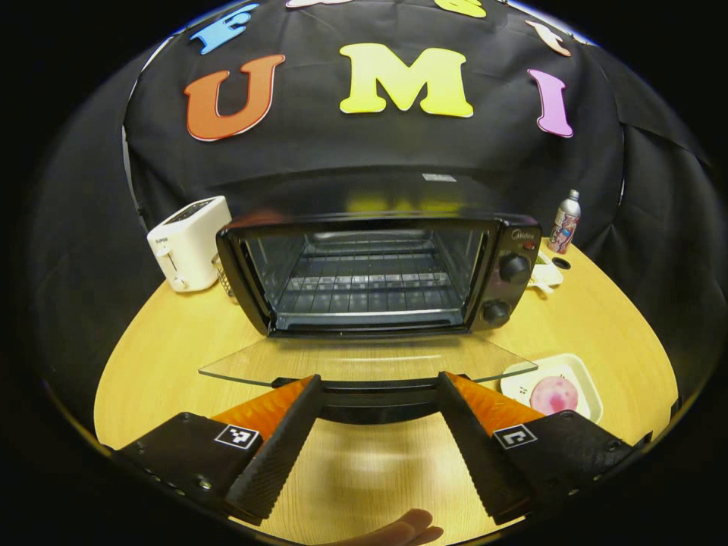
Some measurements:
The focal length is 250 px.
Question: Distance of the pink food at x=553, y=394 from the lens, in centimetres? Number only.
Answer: 19.5

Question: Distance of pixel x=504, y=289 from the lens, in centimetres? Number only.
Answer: 24.4

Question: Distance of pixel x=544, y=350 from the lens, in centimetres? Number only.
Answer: 26.5

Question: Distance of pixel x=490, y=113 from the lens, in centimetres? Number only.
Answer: 45.9

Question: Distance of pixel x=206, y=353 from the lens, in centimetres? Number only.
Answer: 29.7

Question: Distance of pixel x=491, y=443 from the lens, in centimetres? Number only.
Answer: 5.9

